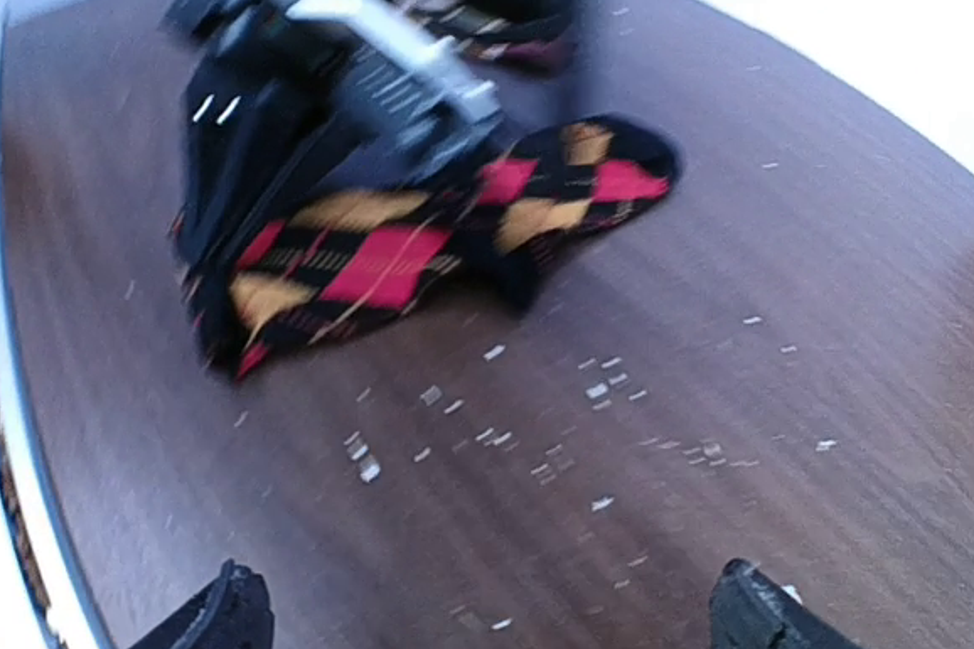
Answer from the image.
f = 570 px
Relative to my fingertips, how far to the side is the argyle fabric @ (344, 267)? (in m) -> Left by 0.055 m
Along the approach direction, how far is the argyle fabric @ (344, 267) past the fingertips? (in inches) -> Roughly 5.7 in
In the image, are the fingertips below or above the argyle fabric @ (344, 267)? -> Below
